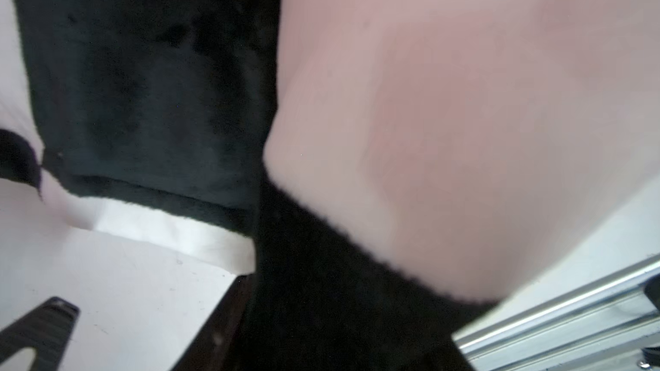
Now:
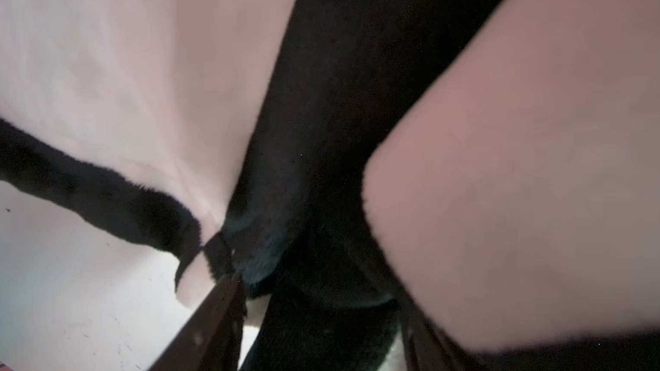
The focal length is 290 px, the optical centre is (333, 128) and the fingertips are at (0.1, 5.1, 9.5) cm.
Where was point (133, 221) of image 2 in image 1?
out of view
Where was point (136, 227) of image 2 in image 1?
out of view
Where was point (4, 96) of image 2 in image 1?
out of view
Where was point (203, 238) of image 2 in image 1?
[37, 158]
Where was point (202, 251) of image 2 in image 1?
[42, 168]
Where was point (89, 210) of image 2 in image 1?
out of view
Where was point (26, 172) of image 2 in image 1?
out of view
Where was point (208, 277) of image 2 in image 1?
[59, 186]
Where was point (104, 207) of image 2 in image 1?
out of view
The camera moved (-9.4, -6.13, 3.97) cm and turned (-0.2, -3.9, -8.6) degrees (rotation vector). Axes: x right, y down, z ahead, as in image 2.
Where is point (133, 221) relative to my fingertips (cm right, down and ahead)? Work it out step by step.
In image 1: out of view, so can't triangulate
Depth ≈ 15.4 cm
Right of the camera ≈ -10.6 cm
Down from the camera ≈ 4.6 cm
Offset = (right, down, depth) − fingertips = (-10.6, 4.6, 15.4) − (0.1, 5.1, 9.5) = (-10.7, -0.5, 5.9) cm
Would the fingertips close on that exact spot? no
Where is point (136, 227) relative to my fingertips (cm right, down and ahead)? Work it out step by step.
In image 1: out of view, so can't triangulate
Depth ≈ 15.5 cm
Right of the camera ≈ -10.6 cm
Down from the camera ≈ 5.0 cm
Offset = (right, down, depth) − fingertips = (-10.6, 5.0, 15.5) − (0.1, 5.1, 9.5) = (-10.7, -0.1, 6.0) cm
Would the fingertips close on that exact spot? no
